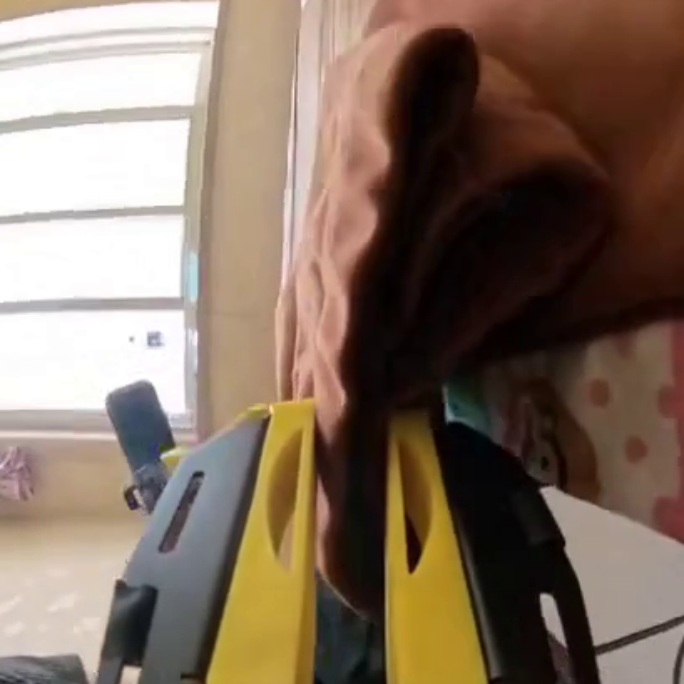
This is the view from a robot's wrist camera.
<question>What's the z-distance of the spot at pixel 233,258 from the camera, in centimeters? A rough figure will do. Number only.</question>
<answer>176</answer>
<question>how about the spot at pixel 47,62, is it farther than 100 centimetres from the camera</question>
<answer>Yes.</answer>
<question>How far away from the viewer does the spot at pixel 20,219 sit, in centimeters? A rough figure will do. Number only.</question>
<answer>173</answer>
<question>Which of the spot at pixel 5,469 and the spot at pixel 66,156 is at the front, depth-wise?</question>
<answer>spot at pixel 5,469</answer>
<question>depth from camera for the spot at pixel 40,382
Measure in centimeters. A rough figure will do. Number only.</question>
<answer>177</answer>
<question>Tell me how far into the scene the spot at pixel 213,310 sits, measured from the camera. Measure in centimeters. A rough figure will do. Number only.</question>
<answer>176</answer>
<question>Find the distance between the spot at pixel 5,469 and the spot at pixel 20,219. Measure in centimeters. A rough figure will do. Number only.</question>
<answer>105</answer>
